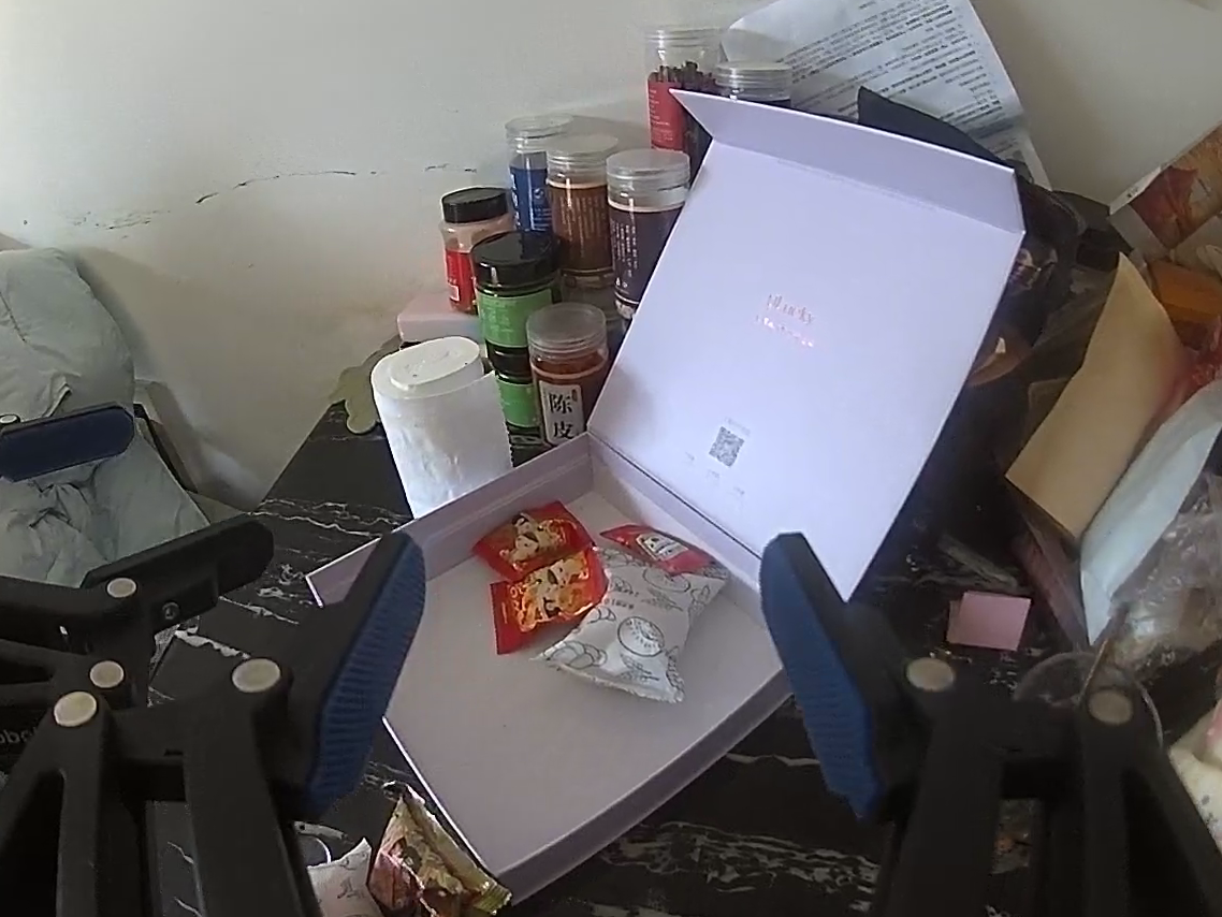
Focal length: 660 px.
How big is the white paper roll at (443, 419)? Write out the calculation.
Physical size ≈ 10.7 cm
Endpoints: (418, 345), (468, 492)
Apparent size = √((468 - 418)² + (492 - 345)²) = 155 px
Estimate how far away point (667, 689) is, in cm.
32.7
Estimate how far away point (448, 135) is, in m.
0.588
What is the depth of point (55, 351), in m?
0.671
